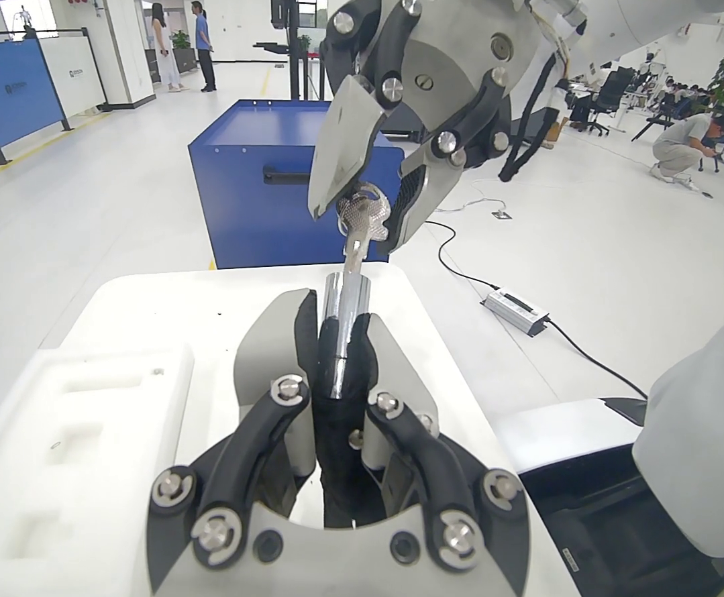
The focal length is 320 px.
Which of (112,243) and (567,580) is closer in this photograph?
(567,580)

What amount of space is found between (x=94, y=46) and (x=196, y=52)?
2.053 m

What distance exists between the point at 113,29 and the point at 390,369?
6.773m

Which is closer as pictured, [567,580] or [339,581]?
[339,581]

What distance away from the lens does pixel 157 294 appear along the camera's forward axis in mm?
559

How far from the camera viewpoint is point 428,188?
0.478ft

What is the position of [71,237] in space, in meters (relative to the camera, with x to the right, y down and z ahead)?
(-1.792, -0.385, 1.822)

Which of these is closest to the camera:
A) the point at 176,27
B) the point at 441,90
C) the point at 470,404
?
the point at 441,90

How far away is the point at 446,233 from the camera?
225.1 centimetres

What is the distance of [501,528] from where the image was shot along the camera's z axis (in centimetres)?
6.2

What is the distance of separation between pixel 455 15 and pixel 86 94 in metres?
6.546

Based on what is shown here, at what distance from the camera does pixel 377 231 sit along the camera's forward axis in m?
0.141

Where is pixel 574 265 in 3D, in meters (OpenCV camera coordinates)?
(1.309, -0.201, 2.048)

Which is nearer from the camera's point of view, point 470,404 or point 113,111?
point 470,404

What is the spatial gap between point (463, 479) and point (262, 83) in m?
7.508

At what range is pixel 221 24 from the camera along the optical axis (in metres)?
5.708

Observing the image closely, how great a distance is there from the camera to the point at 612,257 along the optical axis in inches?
85.98

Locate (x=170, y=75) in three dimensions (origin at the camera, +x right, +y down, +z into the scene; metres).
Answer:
(-3.661, -4.293, 5.942)

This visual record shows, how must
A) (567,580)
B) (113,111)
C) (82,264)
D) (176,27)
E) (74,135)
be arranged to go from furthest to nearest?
1. (176,27)
2. (113,111)
3. (74,135)
4. (82,264)
5. (567,580)

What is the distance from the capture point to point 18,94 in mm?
3072

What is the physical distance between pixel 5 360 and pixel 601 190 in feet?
14.845

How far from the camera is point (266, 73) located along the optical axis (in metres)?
6.389

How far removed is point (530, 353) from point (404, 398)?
1.502 metres
